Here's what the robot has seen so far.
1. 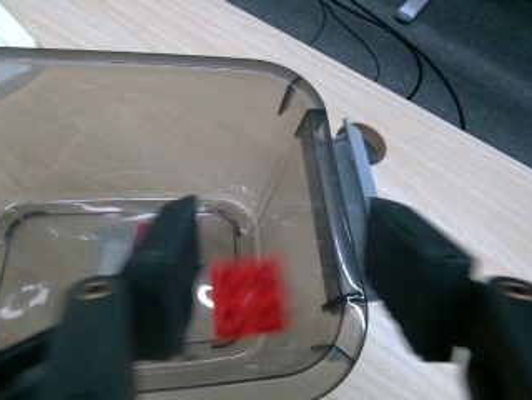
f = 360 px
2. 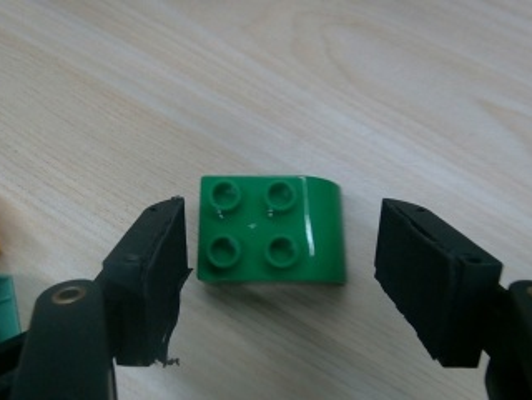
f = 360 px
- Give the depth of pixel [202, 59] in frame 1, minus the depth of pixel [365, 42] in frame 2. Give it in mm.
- 36 mm
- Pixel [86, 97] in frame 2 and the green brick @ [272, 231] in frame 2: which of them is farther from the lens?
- pixel [86, 97] in frame 2
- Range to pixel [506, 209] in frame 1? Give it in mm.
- around 345 mm
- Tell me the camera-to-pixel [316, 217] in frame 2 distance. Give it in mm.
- around 115 mm
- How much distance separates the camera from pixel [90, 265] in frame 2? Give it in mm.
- around 121 mm
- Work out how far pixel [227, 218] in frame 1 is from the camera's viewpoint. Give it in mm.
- around 290 mm
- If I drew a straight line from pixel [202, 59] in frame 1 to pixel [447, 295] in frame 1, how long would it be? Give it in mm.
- around 166 mm
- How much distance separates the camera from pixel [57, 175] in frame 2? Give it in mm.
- around 129 mm
